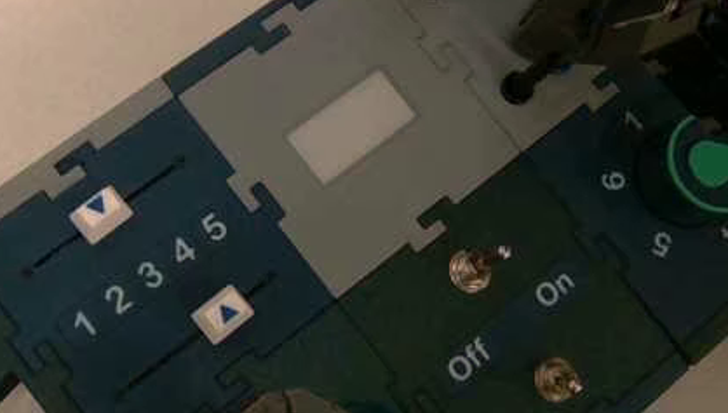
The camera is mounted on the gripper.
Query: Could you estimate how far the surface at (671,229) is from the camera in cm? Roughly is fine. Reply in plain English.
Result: 33 cm, roughly.
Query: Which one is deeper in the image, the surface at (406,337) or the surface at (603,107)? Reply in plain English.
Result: The surface at (603,107), I'd say.
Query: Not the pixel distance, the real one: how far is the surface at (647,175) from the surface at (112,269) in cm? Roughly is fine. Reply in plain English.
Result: Best guess: 22 cm.
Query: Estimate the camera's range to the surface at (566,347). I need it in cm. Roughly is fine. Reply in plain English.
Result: Around 31 cm.
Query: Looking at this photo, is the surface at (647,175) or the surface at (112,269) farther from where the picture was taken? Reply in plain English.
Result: The more distant is the surface at (647,175).
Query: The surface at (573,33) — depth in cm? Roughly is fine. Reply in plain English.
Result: Its depth is about 30 cm.
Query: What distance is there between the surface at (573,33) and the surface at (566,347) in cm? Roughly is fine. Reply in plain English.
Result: About 12 cm apart.
